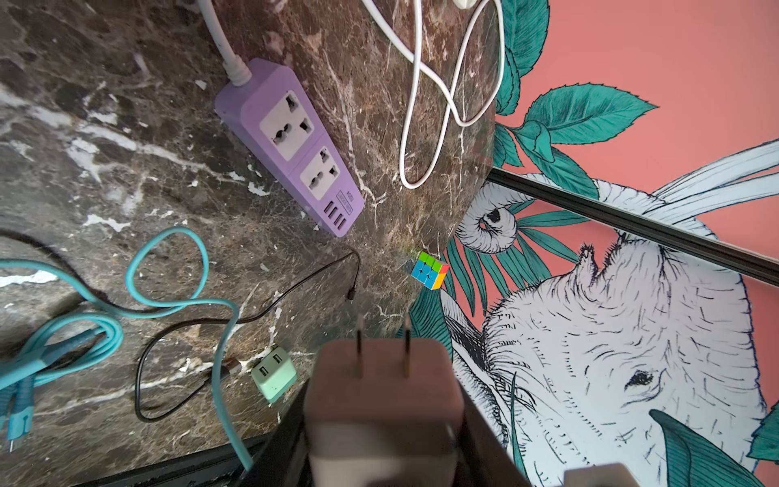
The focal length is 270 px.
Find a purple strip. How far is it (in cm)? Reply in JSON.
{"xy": [290, 147], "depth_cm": 20.2}
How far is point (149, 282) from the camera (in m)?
0.191
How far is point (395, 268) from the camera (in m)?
0.528
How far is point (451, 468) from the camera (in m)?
0.072
